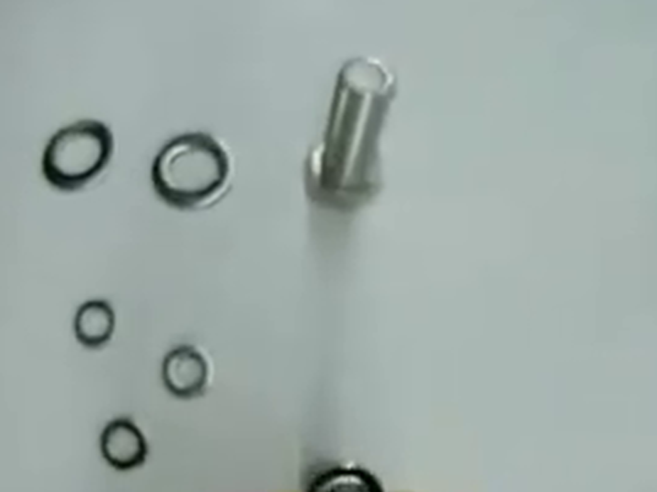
Judging by depth only, is point 62,341 nearer to the viewer than point 467,64?
A: Yes B: No
Answer:
A: Yes
Is point 398,23 nearer the camera than point 241,375, or is it the reverse?
A: point 398,23 B: point 241,375
Answer:
B: point 241,375
Compute the norm of the vector from point 398,23 to point 209,236.
A: 7.5 centimetres B: 15.2 centimetres C: 3.7 centimetres D: 1.8 centimetres
Answer:
B: 15.2 centimetres
How far back from the lens is point 209,236?
A: 20.1 centimetres B: 13.6 centimetres
Answer:
A: 20.1 centimetres
How far from point 513,441 is point 241,375?
A: 10.7 centimetres B: 5.1 centimetres
Answer:
A: 10.7 centimetres
